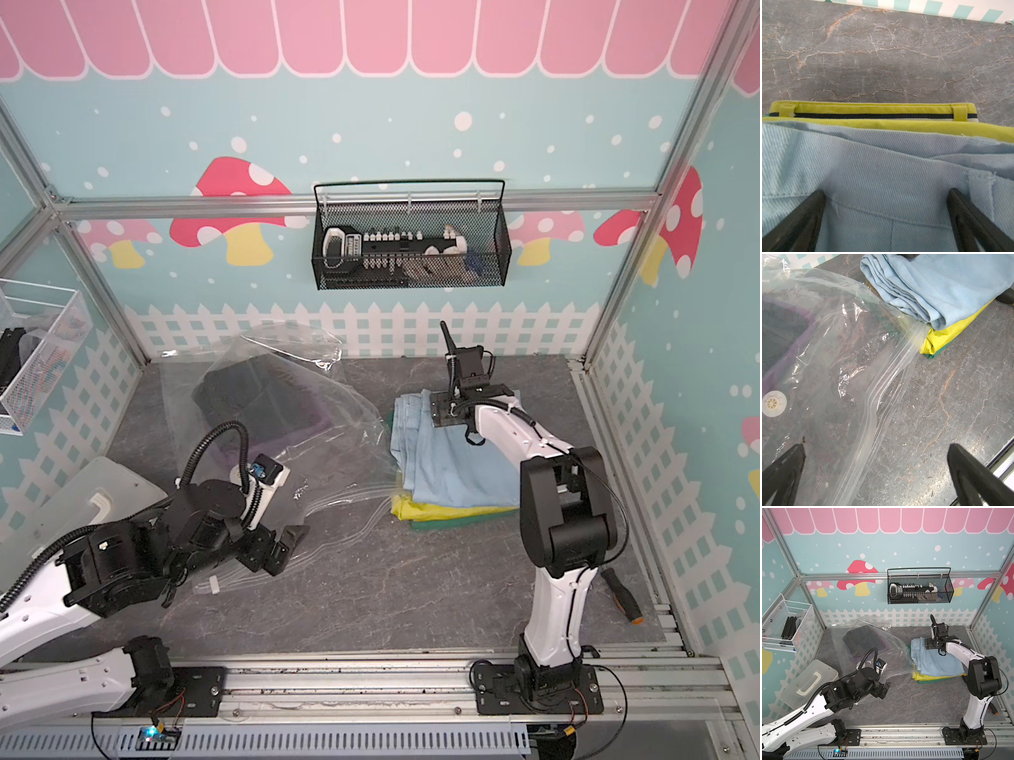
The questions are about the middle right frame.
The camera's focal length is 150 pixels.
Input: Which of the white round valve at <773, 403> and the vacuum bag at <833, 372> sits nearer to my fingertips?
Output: vacuum bag
